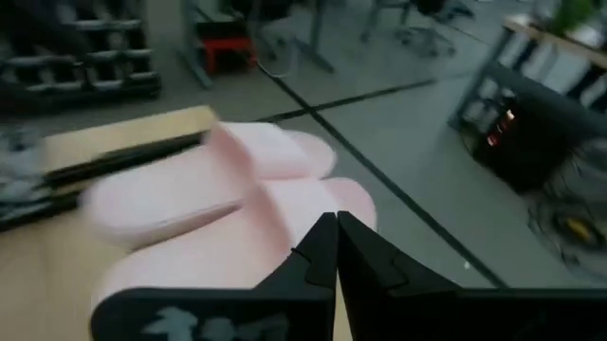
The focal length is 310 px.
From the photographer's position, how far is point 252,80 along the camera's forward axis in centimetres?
244.7

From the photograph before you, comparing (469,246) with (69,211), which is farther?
(469,246)

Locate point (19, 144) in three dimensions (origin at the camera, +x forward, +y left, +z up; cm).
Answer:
(47.4, 44.6, 4.3)

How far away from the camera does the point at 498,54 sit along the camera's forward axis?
7.026 feet

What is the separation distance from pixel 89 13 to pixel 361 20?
10.998 feet

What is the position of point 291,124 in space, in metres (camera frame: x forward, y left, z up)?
(2.138, 0.093, 0.332)

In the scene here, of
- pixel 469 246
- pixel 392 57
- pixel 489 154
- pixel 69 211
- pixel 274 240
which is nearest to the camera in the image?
pixel 274 240

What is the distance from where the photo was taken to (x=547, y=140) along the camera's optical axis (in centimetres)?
184.5

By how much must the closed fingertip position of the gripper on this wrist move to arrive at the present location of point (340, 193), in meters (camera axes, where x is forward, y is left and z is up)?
(0.199, -0.025, -0.003)

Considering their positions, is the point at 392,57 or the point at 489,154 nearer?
the point at 489,154

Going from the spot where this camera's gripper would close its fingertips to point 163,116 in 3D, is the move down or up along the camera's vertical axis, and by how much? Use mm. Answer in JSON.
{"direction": "up", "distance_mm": 134}

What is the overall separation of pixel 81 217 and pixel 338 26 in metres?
3.889

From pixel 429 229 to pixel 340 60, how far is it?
6.618ft

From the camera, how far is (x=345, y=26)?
3.817 m

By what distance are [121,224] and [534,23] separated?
2615 mm

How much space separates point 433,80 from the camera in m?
3.115

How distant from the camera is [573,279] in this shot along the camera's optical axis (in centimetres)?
159.0

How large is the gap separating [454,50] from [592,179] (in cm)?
242.7

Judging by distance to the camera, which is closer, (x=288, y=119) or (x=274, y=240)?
(x=274, y=240)

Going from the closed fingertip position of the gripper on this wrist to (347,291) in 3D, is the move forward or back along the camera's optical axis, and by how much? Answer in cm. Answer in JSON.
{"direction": "back", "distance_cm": 2.5}

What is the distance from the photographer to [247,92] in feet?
7.577

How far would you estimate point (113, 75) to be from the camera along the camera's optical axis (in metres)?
1.846

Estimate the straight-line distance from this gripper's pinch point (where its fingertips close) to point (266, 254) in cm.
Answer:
16.2

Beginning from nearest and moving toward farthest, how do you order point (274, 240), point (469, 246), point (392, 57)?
point (274, 240), point (469, 246), point (392, 57)

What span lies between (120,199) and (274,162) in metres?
0.140

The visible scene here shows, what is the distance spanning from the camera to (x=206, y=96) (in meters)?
2.176

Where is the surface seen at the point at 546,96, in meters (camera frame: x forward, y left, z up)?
(1.923, -1.531, 0.482)
